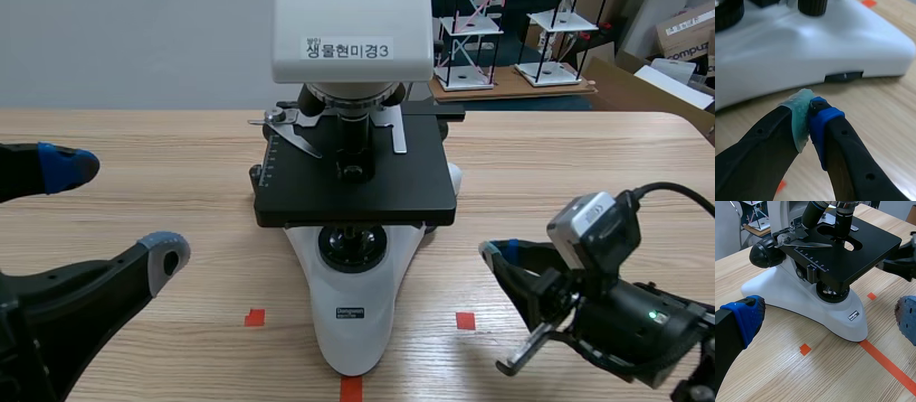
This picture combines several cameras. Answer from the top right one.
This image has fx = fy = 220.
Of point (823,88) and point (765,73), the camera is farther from point (823,88).
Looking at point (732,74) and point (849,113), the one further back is point (849,113).
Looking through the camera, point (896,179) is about 7 inches away.
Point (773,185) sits 4 inches from the camera.
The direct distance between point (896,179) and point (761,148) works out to 6 inches.
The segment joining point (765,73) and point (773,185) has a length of 4 inches.
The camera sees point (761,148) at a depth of 3 inches.
